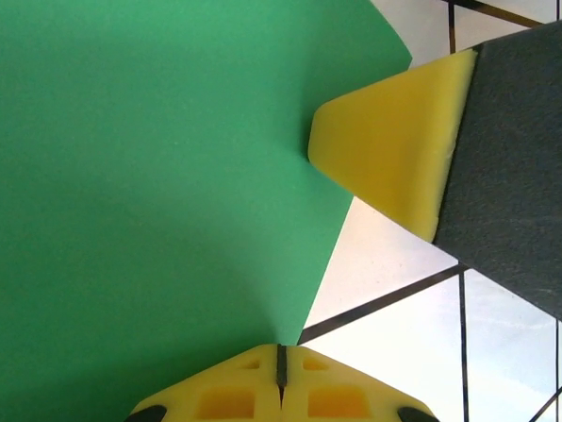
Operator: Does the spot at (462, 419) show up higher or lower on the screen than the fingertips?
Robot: lower
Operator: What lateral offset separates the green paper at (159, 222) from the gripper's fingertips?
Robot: left: 26 mm
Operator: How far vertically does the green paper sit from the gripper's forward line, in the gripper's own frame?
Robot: up: 39 mm
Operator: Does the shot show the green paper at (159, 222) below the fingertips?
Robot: no
